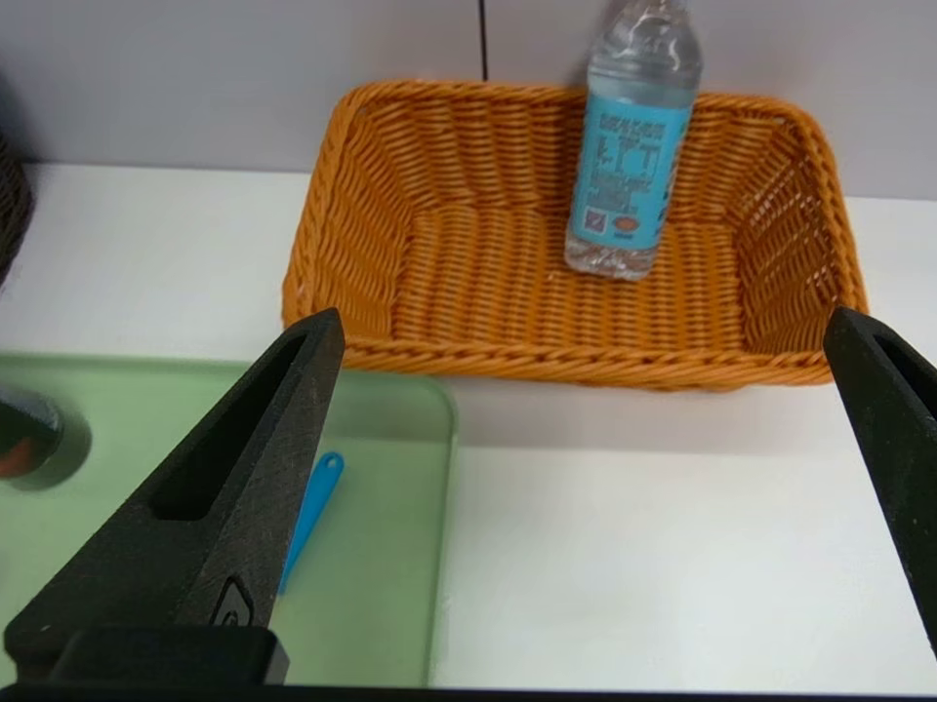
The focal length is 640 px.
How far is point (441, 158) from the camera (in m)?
0.419
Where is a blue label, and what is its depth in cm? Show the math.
Location: (632, 133)
Opposite edges: (618, 247), (639, 106)
Size in the image = sqrt((639 - 618)^2 + (247 - 106)^2) = 143 px
Actual size ≈ 7.9 cm
Distance = focal length * actual size / size in the image = 640 * 7.9 / 143 = 35.4 cm
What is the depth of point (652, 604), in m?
0.331
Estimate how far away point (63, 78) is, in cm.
40.5
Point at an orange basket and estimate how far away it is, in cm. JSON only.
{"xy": [428, 245], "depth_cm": 42.6}
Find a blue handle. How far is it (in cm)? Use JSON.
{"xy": [333, 471], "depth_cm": 34.2}
